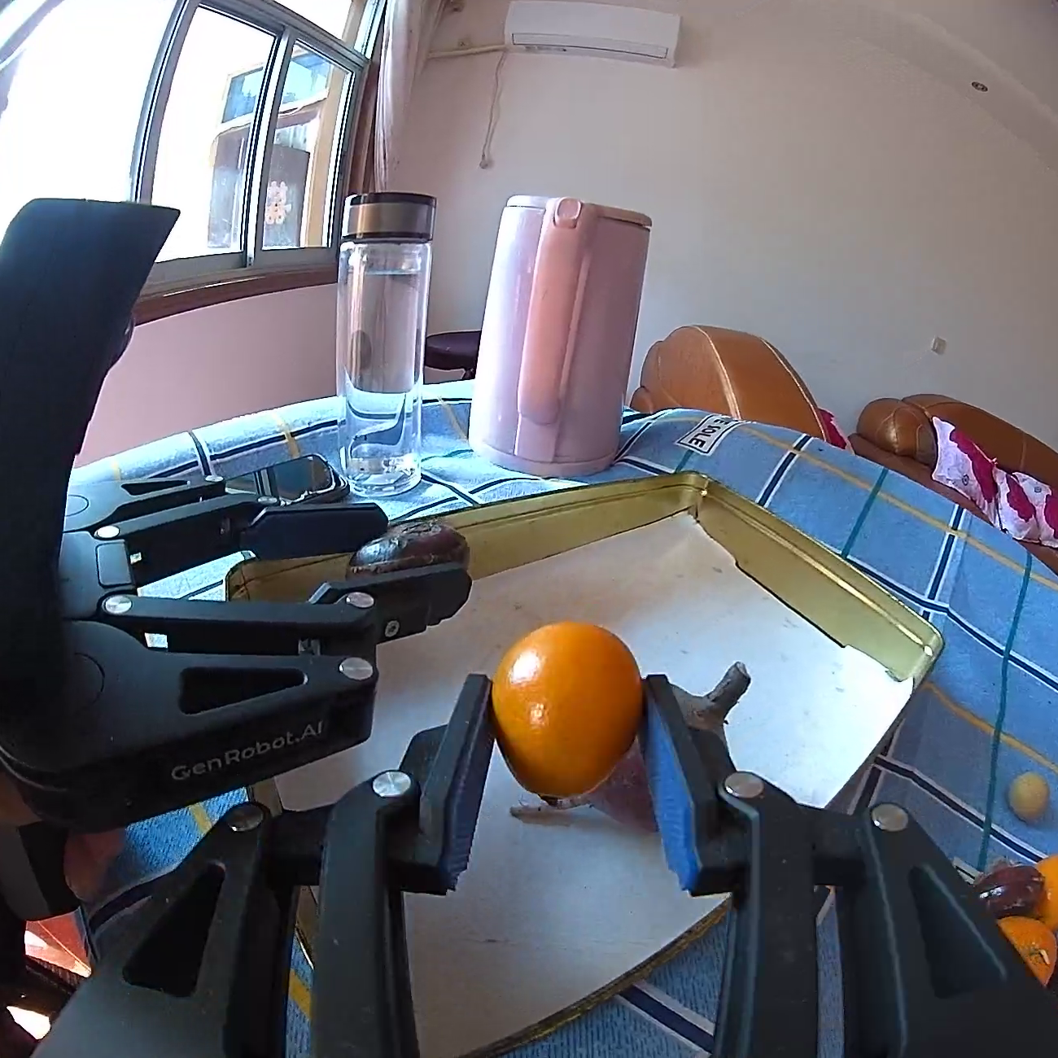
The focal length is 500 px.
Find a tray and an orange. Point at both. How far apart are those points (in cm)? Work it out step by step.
Tray: pixel (567, 909), depth ~ 12.8 cm
Orange: pixel (567, 684), depth ~ 10.0 cm
Gap in the image plane ~ 8.3 cm
Depth gap = 12.8 - 10.0 = 2.8 cm
Total distance = sqrt(gap in the image plane**2 + depth gap**2) = sqrt(8.3**2 + 2.8**2) = 8.8 cm
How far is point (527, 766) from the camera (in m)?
0.097
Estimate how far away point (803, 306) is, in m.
2.040
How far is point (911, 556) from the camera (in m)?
0.312
